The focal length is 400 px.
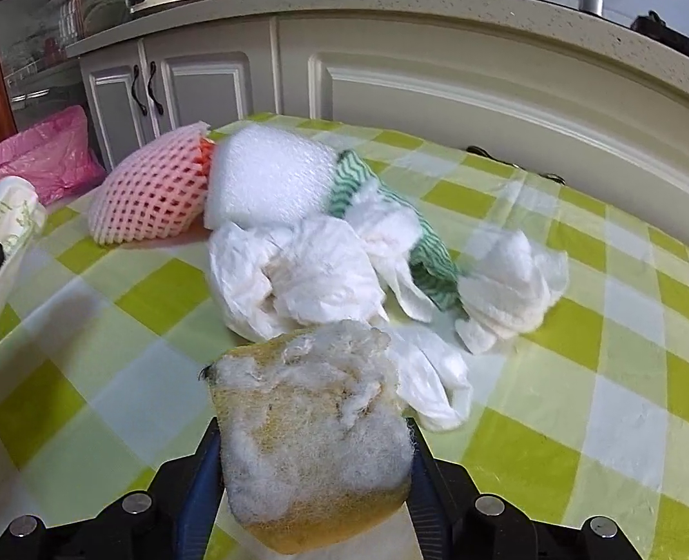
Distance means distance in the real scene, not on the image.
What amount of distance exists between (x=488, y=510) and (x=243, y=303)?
135 millimetres

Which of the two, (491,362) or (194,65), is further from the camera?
(194,65)

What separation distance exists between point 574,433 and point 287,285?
159 mm

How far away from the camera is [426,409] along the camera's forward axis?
0.157 meters

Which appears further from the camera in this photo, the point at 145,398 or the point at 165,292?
the point at 165,292

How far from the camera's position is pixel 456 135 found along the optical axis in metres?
0.474

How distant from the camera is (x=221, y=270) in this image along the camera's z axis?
6.87 inches

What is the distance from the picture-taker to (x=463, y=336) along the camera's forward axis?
0.204 meters

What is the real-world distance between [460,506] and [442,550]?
0.42 inches

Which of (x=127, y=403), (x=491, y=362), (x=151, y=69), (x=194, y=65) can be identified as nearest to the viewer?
(x=127, y=403)

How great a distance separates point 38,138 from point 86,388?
19.72 inches

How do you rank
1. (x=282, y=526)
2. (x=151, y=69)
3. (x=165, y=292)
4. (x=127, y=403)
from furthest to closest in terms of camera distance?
(x=151, y=69)
(x=165, y=292)
(x=127, y=403)
(x=282, y=526)

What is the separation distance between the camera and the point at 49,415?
0.162 meters

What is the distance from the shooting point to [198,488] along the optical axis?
75 millimetres

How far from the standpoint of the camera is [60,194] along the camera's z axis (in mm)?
355

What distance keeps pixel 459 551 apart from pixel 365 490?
0.032 m

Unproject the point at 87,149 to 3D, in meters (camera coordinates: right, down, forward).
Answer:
(-0.314, -0.176, 0.406)

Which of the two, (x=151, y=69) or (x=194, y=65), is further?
(x=151, y=69)

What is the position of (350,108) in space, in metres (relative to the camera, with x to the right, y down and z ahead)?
(0.013, -0.247, 0.535)

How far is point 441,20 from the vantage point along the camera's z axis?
39.0 cm

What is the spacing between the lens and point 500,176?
0.396m

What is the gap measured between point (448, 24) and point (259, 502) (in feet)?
1.615

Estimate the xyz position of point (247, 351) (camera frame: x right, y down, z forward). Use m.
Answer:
(-0.028, 0.021, 0.112)
